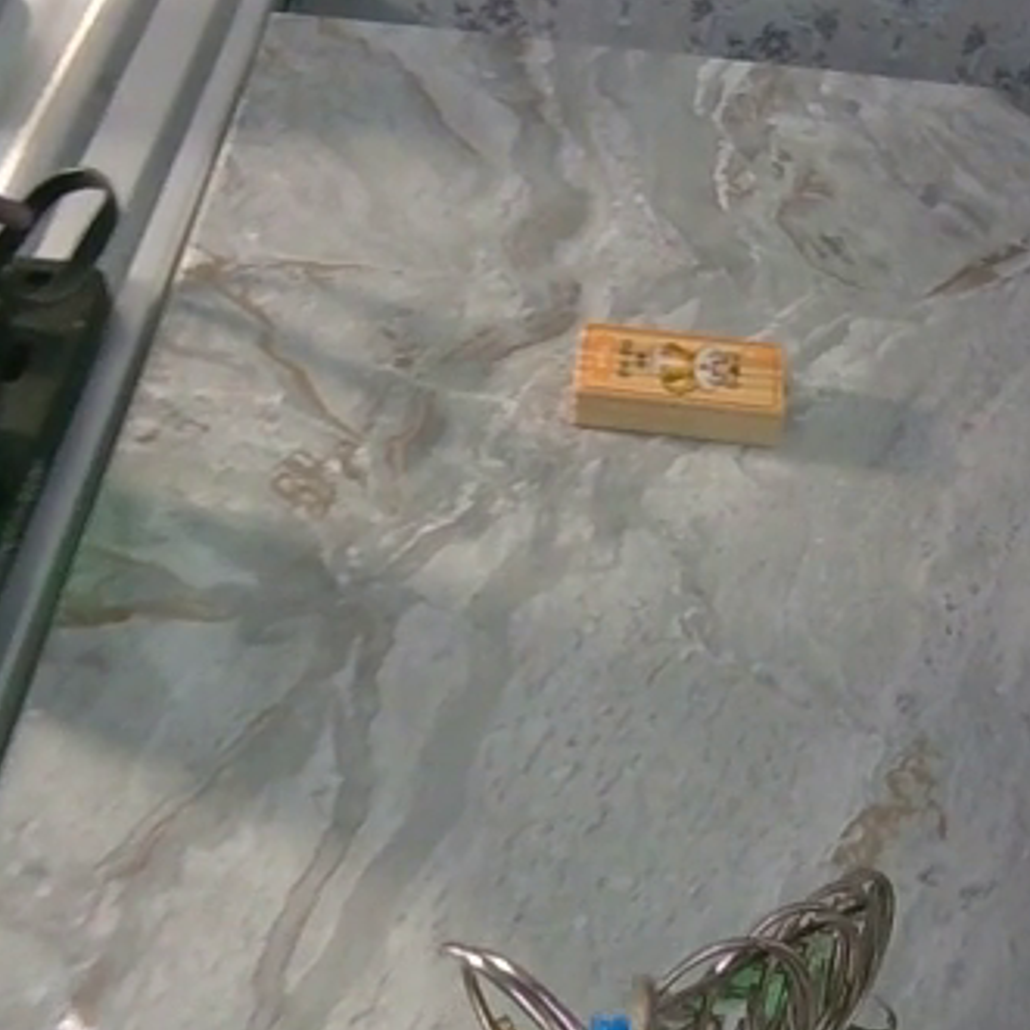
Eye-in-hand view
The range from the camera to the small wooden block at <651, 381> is 0.346 metres.
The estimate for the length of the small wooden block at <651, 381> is 0.059 metres.
